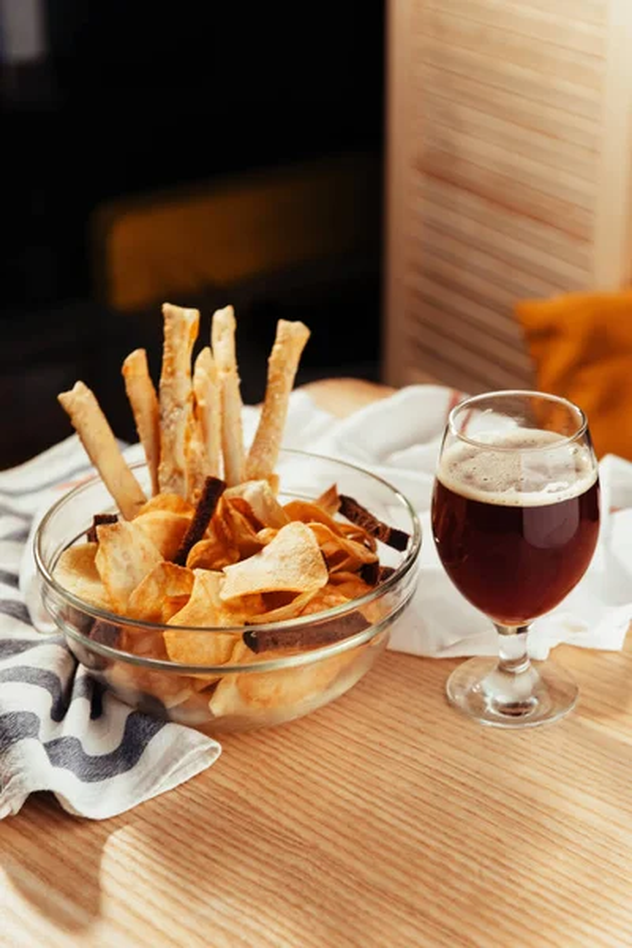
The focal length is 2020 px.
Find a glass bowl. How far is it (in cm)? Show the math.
Position in the image: (247, 672)
Opposite edges: (67, 637), (411, 596)
Apparent size = √((411 − 67)² + (637 − 596)²) = 346 px
Real size ≈ 17.7 cm
Distance = focal length × real size ÷ apparent size = 2020 × 17.7 ÷ 346 = 103.3 cm
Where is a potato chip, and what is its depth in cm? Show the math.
Position in the image: (275, 684)
Opposite edges: (210, 699), (353, 661)
Apparent size = √((353 − 210)² + (699 − 661)²) = 148 px
Real size ≈ 7.4 cm
Distance = focal length × real size ÷ apparent size = 2020 × 7.4 ÷ 148 = 101.0 cm
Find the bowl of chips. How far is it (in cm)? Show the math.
Position in the image: (221, 544)
Opposite edges: (130, 354), (300, 714)
Apparent size = √((300 − 130)² + (714 − 354)²) = 398 px
Real size ≈ 20.8 cm
Distance = focal length × real size ÷ apparent size = 2020 × 20.8 ÷ 398 = 105.6 cm
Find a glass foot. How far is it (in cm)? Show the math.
Position in the image: (512, 692)
Opposite edges: (446, 689), (577, 695)
Apparent size = √((577 − 446)² + (695 − 689)²) = 131 px
Real size ≈ 7.0 cm
Distance = focal length × real size ÷ apparent size = 2020 × 7.0 ÷ 131 = 107.9 cm
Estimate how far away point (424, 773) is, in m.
1.020
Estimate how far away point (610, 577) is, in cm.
116.0
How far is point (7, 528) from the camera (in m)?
1.234
